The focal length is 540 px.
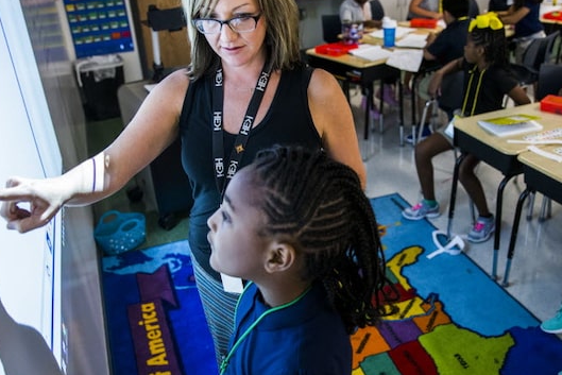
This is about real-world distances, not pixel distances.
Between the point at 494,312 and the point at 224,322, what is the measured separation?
1.58m

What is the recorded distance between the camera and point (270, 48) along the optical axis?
54.3 inches

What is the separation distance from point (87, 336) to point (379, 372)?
3.94 ft

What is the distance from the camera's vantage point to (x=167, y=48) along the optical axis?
17.9ft

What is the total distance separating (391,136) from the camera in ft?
15.4

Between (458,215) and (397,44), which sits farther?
(397,44)

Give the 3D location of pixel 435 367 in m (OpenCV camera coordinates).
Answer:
(0.67, 0.78, 2.28)

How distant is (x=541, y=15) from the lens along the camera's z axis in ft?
16.8

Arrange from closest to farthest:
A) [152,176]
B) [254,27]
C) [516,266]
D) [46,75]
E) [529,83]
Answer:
[254,27]
[46,75]
[516,266]
[152,176]
[529,83]

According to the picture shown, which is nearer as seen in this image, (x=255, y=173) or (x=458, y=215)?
(x=255, y=173)

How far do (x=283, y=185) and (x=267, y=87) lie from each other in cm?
55

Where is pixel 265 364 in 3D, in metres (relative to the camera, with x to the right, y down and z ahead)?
(-0.03, 0.30, 0.91)

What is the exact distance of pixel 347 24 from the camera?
15.6ft

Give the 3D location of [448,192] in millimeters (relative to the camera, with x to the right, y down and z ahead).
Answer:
(1167, 37, 3693)

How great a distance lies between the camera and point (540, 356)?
228 centimetres

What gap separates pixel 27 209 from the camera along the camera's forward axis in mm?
1010

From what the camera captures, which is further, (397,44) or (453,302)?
(397,44)

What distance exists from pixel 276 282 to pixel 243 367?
0.61 feet

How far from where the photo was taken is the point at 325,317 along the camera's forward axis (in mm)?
906

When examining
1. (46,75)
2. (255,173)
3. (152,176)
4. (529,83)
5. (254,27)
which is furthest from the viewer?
(529,83)

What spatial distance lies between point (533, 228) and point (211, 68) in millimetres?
2560

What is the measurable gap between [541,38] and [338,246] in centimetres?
399

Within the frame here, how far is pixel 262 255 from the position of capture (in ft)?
2.88
